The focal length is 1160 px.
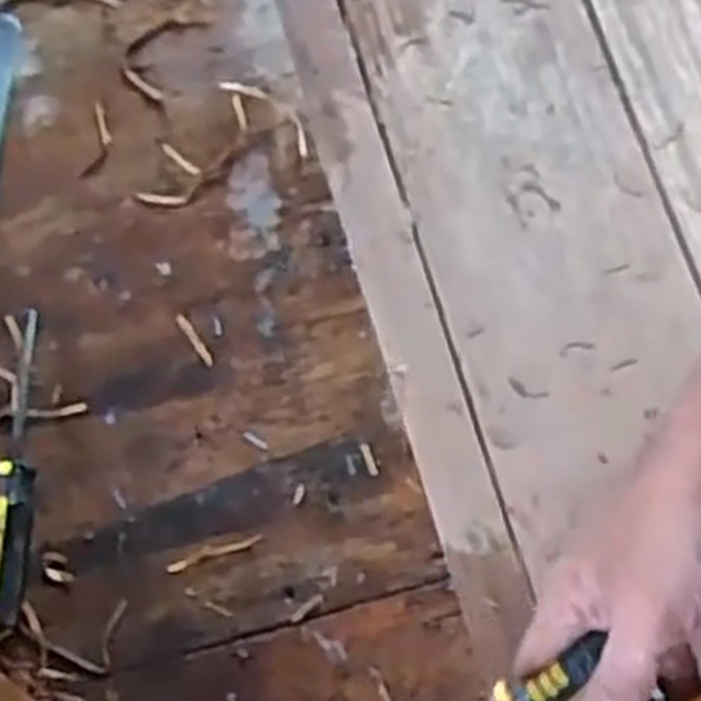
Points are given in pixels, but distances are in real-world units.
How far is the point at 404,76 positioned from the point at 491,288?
12.10 inches

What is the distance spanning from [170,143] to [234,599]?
0.871 ft

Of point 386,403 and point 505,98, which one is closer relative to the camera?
point 386,403

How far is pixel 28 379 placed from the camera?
24.89 inches

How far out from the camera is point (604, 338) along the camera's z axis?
4.431ft

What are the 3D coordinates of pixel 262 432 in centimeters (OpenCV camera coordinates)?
(-4.6, 4.4, 60.8)

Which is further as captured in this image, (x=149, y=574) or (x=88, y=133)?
(x=88, y=133)

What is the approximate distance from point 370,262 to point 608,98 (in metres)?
0.359

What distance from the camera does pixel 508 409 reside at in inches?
52.91

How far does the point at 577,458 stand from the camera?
52.23 inches

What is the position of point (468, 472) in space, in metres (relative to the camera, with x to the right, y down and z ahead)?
(0.135, 0.141, 1.317)

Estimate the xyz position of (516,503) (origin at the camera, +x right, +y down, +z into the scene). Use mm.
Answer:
(189, 175, 1303)

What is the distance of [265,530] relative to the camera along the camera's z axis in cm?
59.0

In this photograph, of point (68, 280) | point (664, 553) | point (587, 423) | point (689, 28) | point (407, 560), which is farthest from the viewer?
point (689, 28)

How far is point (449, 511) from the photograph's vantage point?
4.272 feet

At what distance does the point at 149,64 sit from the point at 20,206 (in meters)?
0.112

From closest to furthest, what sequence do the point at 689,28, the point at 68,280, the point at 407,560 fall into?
the point at 407,560 < the point at 68,280 < the point at 689,28

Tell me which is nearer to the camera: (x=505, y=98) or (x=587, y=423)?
(x=587, y=423)

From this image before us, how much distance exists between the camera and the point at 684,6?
1.491m

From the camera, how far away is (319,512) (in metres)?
0.590

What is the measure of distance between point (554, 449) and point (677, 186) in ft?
1.179

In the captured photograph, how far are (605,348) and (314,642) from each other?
0.858 meters

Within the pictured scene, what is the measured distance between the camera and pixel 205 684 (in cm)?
56.1
